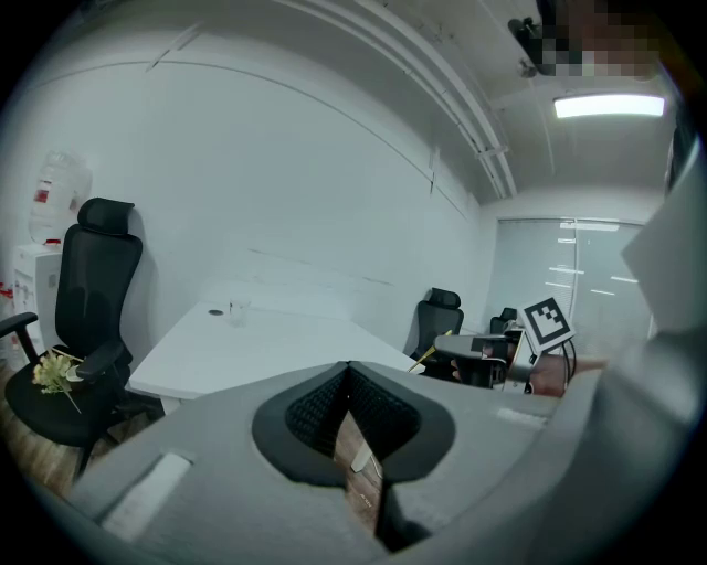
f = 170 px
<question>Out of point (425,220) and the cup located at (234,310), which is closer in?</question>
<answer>The cup located at (234,310).</answer>
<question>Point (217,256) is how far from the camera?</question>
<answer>27.1 inches.</answer>
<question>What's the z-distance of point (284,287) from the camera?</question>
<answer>35.0 inches.</answer>
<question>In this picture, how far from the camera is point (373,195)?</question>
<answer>44.4 inches.</answer>
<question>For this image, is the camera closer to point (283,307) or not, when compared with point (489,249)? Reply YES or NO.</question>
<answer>YES.</answer>
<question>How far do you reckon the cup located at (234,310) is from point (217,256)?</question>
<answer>13.5 inches.</answer>
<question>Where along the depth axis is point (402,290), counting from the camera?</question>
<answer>55.0 inches.</answer>
